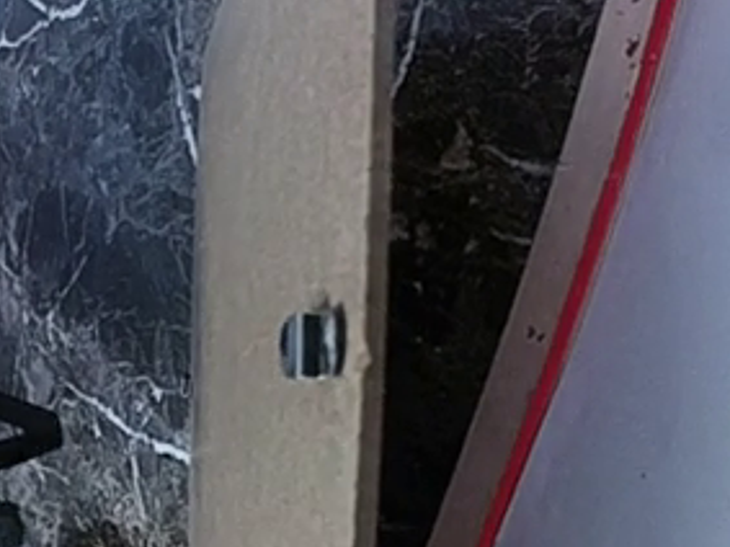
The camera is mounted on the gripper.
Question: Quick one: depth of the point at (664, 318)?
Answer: 21.4 cm

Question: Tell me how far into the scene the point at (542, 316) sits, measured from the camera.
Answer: 22.3 cm

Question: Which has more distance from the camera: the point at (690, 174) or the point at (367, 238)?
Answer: The point at (690, 174)

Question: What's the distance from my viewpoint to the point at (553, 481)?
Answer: 23.5 cm

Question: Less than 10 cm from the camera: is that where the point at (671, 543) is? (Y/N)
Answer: N

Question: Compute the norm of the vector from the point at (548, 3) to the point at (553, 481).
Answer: 13.6 cm

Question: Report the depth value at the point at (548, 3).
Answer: 24.6 cm

